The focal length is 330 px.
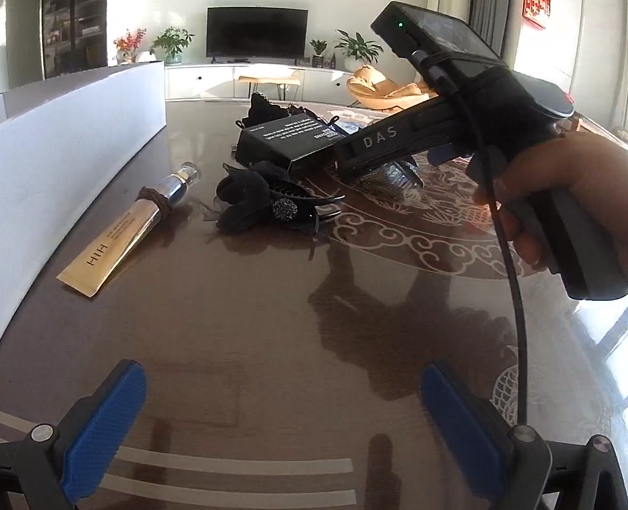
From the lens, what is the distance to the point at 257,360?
0.141 m

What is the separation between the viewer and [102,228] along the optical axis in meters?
0.203

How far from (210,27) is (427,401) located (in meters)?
3.138

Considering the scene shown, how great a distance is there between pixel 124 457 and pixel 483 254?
0.879ft

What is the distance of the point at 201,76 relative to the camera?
243.0 centimetres

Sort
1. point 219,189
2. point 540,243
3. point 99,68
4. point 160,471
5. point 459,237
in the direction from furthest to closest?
point 99,68, point 459,237, point 219,189, point 540,243, point 160,471

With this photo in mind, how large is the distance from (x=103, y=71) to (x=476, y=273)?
0.500 metres

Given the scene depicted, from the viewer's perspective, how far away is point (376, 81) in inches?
83.08

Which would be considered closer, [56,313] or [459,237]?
[56,313]

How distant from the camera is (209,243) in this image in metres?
0.205

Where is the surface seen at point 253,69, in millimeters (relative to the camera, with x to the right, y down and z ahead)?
(-470, -1574, 2419)

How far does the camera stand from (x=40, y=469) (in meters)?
0.039

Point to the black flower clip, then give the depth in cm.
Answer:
[268, 203], 21.9 cm

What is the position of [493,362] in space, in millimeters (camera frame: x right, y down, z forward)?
(101, 58, 155)

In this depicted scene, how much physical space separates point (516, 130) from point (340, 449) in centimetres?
16.5

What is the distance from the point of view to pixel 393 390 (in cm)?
13.7

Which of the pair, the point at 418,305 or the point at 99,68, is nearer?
the point at 418,305

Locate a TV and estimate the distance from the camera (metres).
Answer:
(257, 32), 2.365 metres

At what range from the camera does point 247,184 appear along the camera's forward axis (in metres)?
0.217

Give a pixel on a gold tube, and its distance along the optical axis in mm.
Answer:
(130,230), 184 mm
